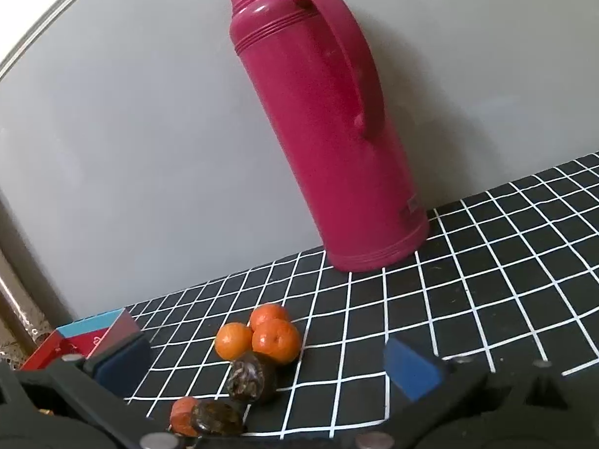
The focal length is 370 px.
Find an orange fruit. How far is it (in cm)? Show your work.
Position in the image: (277, 339)
Edges: (257, 328), (299, 351)
Size in the image = √((299 - 257)² + (351 - 328)²) = 48 px
Physical size ≈ 4.2 cm
Distance = focal length × physical size / size in the image = 370 × 4.2 / 48 = 32.4 cm
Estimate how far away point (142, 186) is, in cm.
56.8
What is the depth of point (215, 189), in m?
0.539
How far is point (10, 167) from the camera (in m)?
0.625
